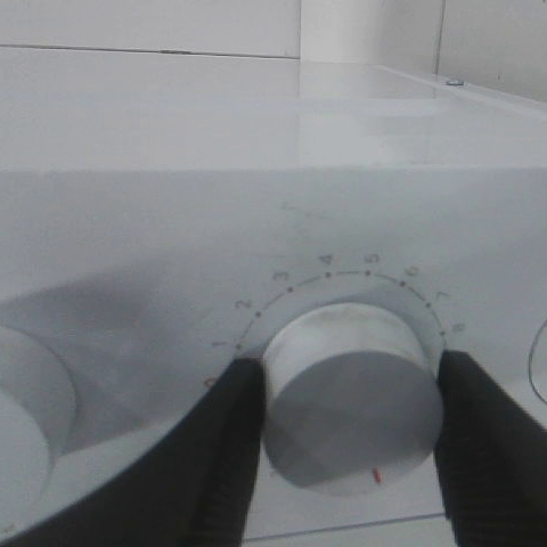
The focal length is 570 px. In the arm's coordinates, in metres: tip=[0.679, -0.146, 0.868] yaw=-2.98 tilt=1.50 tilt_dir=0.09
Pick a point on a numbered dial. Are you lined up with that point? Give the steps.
Numbered dial: pixel (347, 427)
Going straight down, the gripper lands at: (342, 401)
Error right in the picture ≈ 0.012 m
Error up in the picture ≈ 0.002 m
Picture right, in the arm's axes = (cos(yaw), sin(yaw)) = (cos(-2.98), sin(-2.98)) = (-0.987, -0.161)
Picture up, in the arm's axes = (-sin(yaw), cos(yaw)) = (0.161, -0.987)
Move = error right · picture right + error up · picture up = 0.012 · (-0.987, -0.161) + 0.002 · (0.161, -0.987) = (-0.012, -0.004) m
Target = tip + move = (0.679, -0.146) + (-0.012, -0.004) = (0.667, -0.150) m
Length of the move = √((-0.012)² + (-0.004)²) = 0.013 m
Lined up (within 0.02 m)? 0.013 < 0.02, so yes
